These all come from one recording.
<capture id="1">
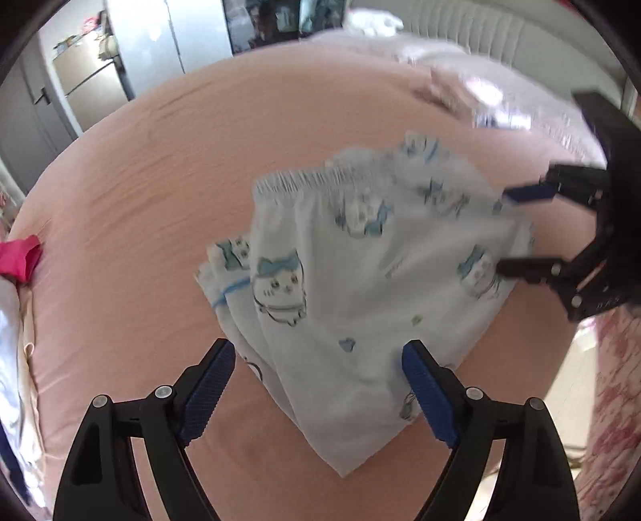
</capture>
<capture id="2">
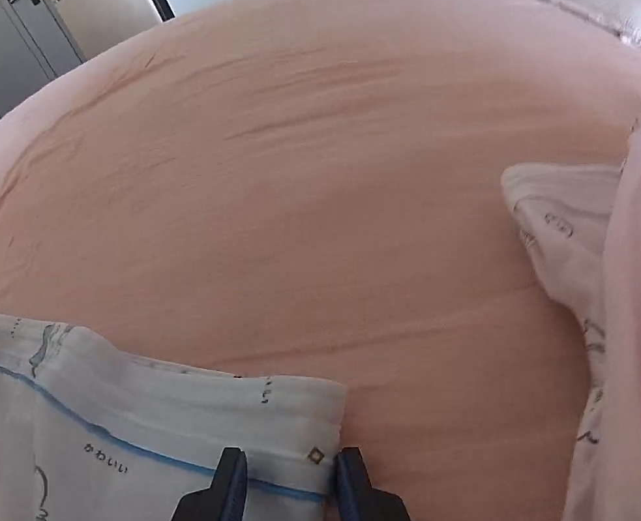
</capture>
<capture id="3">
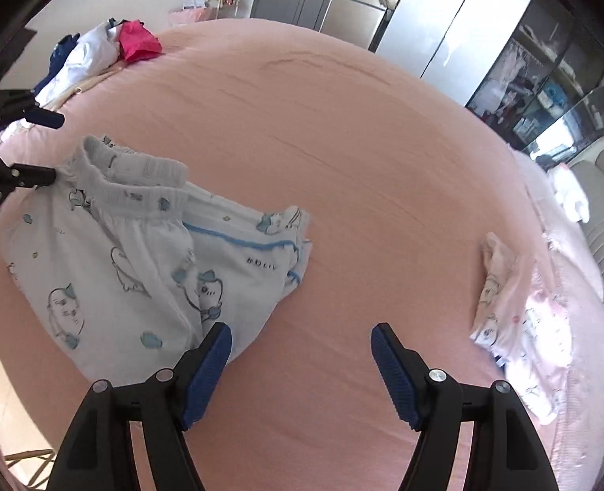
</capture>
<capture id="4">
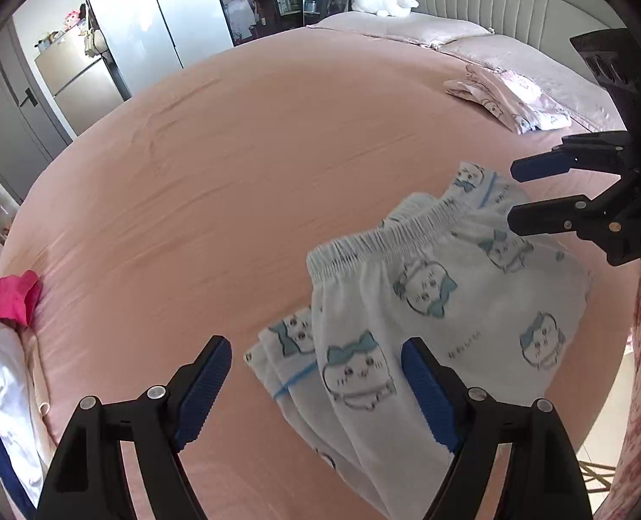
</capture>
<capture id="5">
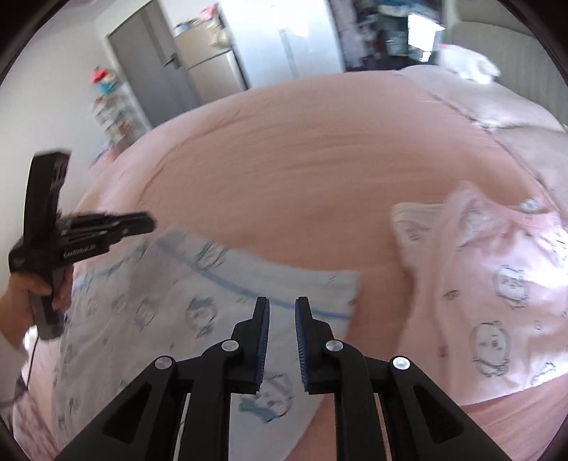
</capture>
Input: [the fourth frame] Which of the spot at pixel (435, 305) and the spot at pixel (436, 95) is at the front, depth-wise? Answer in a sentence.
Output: For the spot at pixel (435, 305) versus the spot at pixel (436, 95), closer to the camera is the spot at pixel (435, 305).
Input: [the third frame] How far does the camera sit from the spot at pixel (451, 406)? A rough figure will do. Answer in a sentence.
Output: Seen from the camera, the spot at pixel (451, 406) lies at a depth of 52 millimetres.
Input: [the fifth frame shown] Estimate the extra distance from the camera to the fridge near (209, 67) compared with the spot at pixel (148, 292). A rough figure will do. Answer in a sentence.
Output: The depth gap between the spot at pixel (148, 292) and the farther fridge near (209, 67) is 1064 millimetres.
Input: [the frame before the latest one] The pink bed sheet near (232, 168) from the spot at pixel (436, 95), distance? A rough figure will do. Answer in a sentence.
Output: The 3D distance between the pink bed sheet near (232, 168) and the spot at pixel (436, 95) comes to 227 millimetres.
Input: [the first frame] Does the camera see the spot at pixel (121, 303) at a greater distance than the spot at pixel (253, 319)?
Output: yes
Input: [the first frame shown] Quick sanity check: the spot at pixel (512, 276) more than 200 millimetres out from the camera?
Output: no
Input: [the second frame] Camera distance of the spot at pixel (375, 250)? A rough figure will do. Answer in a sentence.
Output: The depth of the spot at pixel (375, 250) is 165 millimetres.
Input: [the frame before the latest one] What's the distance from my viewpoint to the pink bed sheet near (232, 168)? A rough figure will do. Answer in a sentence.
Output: In camera coordinates, the pink bed sheet near (232, 168) has a depth of 188 millimetres.
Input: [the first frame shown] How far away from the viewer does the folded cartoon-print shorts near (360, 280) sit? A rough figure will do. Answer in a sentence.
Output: The distance from the camera to the folded cartoon-print shorts near (360, 280) is 112 millimetres.
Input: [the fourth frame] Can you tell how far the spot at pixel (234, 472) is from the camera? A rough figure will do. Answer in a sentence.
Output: The spot at pixel (234, 472) appears at a camera distance of 82 millimetres.
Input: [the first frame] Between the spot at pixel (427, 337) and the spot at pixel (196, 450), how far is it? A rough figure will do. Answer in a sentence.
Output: The vector from the spot at pixel (196, 450) to the spot at pixel (427, 337) has a length of 126 millimetres.
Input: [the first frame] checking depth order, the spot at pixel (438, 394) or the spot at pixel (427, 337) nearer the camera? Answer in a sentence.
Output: Looking at the spot at pixel (438, 394) and the spot at pixel (427, 337), the camera sits closer to the spot at pixel (438, 394).
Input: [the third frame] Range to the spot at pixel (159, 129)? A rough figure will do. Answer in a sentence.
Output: The spot at pixel (159, 129) has a depth from the camera of 202 millimetres.
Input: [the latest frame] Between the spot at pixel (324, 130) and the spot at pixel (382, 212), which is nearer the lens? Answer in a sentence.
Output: Weighing the spot at pixel (382, 212) against the spot at pixel (324, 130) for camera distance, the nearer is the spot at pixel (382, 212).
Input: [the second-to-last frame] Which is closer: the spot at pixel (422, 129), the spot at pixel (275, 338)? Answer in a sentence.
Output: When the spot at pixel (422, 129) and the spot at pixel (275, 338) are compared by distance to the camera, the closer is the spot at pixel (275, 338).
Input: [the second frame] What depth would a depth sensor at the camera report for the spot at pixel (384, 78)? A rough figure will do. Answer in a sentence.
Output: Judging by eye, the spot at pixel (384, 78) is 283 millimetres from the camera.
